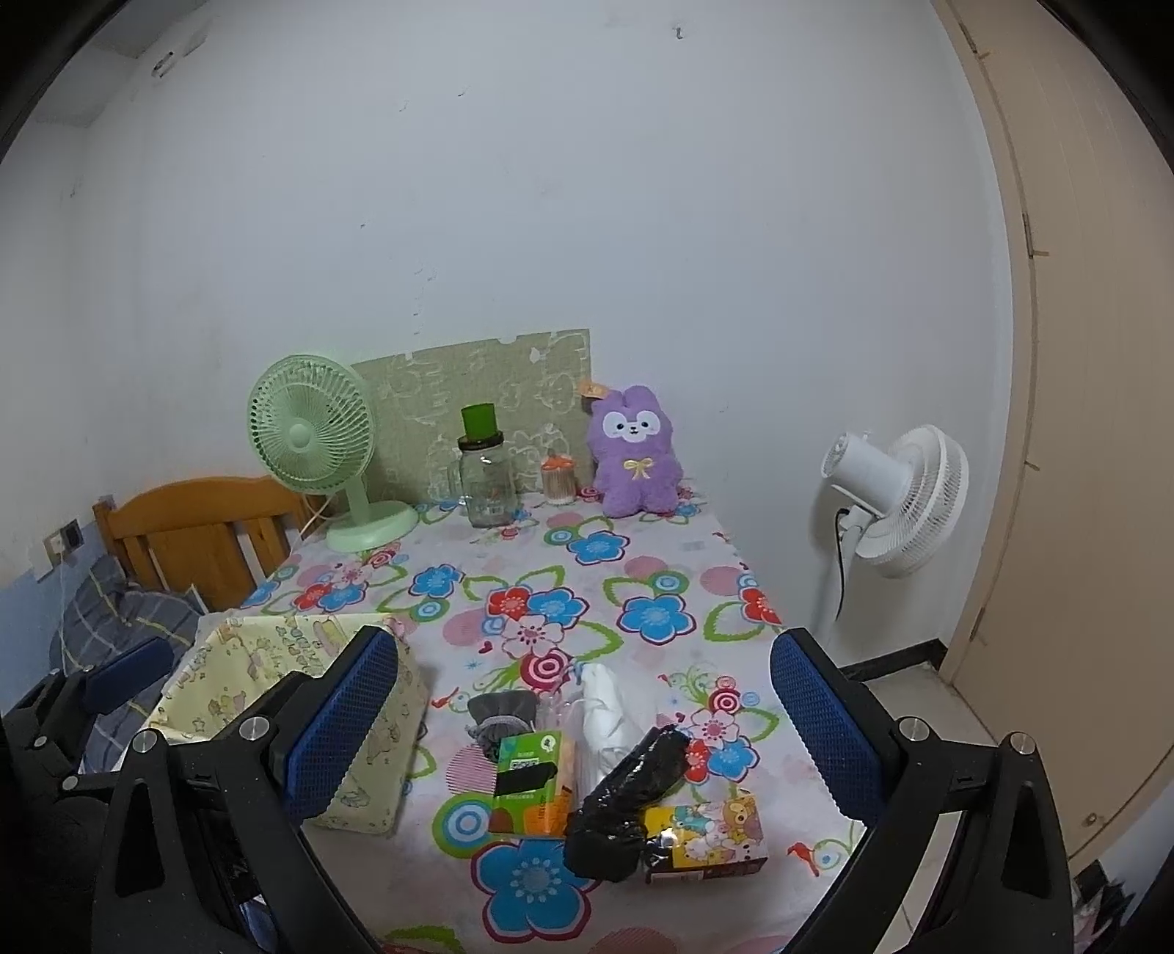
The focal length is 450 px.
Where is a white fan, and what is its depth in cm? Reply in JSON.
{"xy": [907, 492], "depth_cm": 63.2}
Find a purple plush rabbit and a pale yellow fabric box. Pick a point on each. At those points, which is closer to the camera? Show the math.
Purple plush rabbit: pixel (629, 435), depth ~ 69.6 cm
Pale yellow fabric box: pixel (242, 660), depth ~ 32.6 cm
Compare the depths: 32.6 < 69.6
Answer: pale yellow fabric box
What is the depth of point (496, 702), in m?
0.325
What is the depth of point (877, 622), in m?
1.012
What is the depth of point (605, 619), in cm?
46.6
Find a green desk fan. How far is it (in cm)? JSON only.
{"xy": [312, 422], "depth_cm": 54.4}
